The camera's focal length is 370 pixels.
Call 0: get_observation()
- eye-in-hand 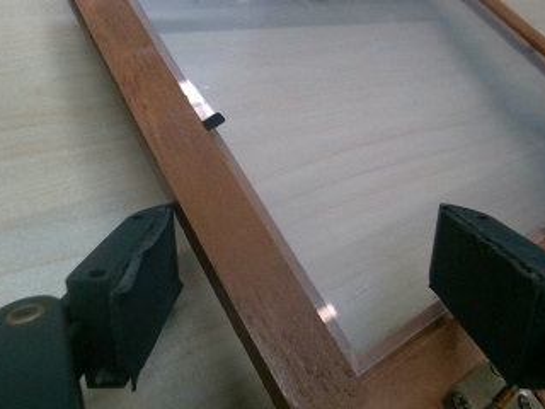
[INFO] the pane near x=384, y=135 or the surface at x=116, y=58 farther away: pane near x=384, y=135
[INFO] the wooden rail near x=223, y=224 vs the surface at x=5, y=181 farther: surface at x=5, y=181
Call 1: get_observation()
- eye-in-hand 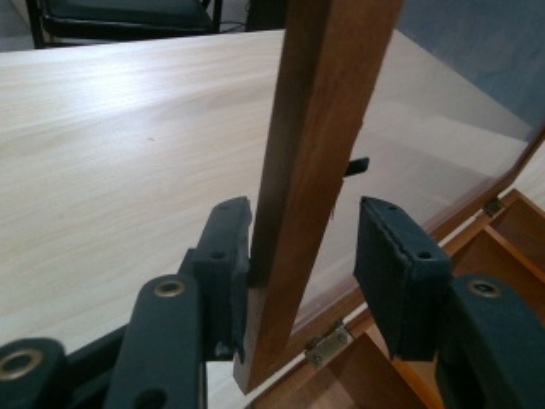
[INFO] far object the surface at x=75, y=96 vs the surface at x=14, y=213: surface at x=75, y=96
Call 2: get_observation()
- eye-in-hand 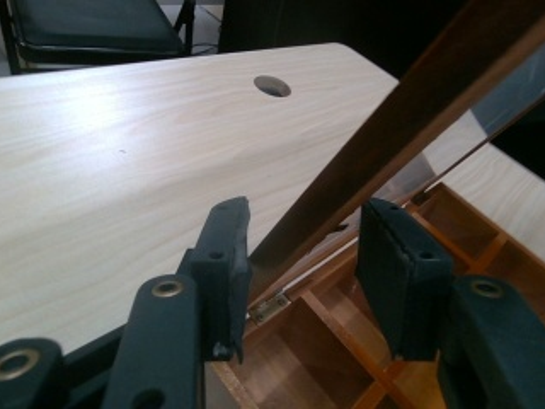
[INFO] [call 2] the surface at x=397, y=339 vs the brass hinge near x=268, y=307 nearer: surface at x=397, y=339
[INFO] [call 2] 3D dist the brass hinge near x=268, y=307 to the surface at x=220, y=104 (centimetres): 27.4
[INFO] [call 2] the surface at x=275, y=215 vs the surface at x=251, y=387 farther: surface at x=275, y=215
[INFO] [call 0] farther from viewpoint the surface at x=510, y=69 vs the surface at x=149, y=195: surface at x=510, y=69
